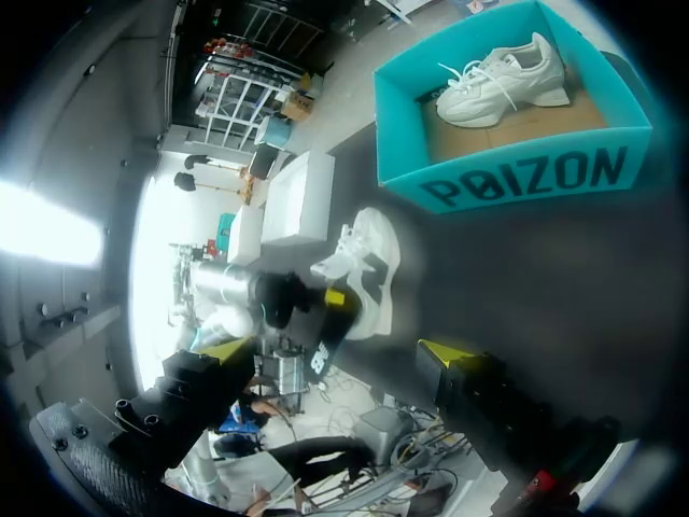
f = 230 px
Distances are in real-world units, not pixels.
spatial distance the spot at (507,153) to the spot at (192,240): 478.8 centimetres
spatial distance the spot at (432,156) to the spot at (261,171): 166.5 centimetres
spatial distance the spot at (490,247) to the spot at (436,250): 10.8 centimetres
the spot at (192,240) or the spot at (436,250) nearer camera: The spot at (436,250)
nearest to cam (the spot at (490,247)|the spot at (507,153)): The spot at (507,153)
